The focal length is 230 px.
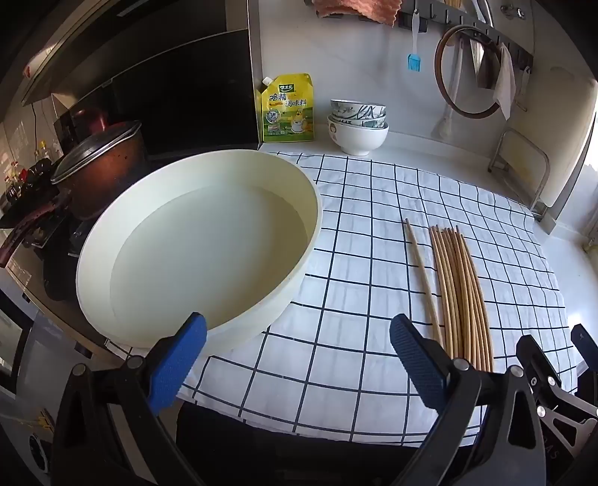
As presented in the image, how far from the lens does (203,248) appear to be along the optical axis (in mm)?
248

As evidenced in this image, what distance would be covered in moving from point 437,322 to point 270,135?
0.512m

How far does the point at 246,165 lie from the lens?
1.008 ft

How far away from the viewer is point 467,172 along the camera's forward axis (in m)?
0.445

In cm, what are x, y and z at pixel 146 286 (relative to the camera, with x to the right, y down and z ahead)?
(-17.0, 4.0, 21.3)

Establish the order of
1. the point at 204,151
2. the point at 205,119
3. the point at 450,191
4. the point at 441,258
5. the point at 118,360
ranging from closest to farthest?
1. the point at 118,360
2. the point at 441,258
3. the point at 450,191
4. the point at 205,119
5. the point at 204,151

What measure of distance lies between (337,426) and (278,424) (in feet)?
0.157

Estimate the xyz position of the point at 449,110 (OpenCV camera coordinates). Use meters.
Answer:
(0.378, -0.352, 0.400)

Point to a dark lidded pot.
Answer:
[100,157]

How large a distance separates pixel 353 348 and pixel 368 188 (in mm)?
267

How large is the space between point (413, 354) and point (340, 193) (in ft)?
1.013

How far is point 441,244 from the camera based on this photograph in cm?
27.6

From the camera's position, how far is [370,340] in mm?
199

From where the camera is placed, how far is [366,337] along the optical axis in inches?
7.91

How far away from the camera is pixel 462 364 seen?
0.200 feet

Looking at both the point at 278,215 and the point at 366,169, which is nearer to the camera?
the point at 278,215

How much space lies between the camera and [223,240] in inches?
10.03

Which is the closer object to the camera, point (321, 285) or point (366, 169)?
point (321, 285)
